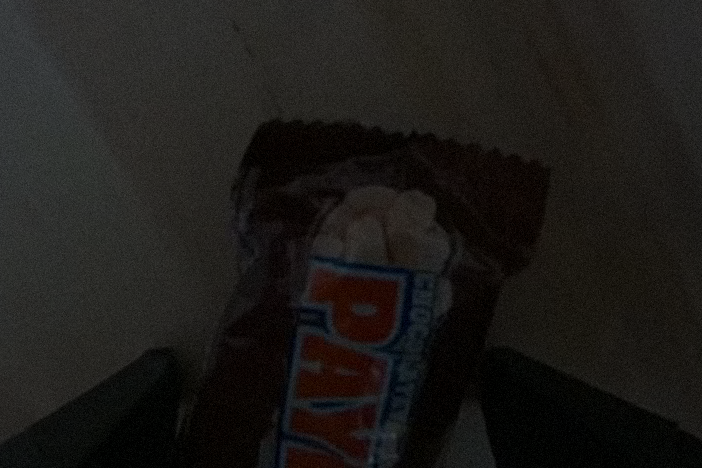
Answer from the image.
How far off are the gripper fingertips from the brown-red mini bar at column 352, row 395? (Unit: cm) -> It's 2.7 cm.
